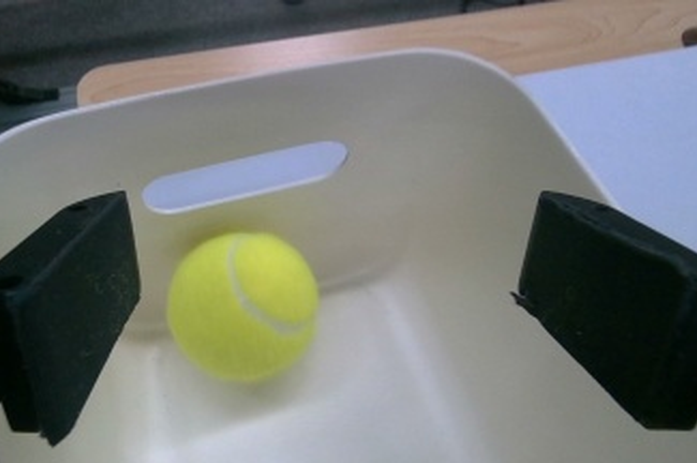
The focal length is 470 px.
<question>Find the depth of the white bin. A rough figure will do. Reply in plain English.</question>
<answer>239 mm.</answer>
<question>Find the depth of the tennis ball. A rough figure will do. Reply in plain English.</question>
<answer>200 mm.</answer>
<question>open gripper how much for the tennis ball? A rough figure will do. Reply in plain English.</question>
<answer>I'd estimate 68 mm.</answer>
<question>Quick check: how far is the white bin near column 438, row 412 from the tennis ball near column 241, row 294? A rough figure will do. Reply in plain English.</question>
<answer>Looks like 122 mm.</answer>
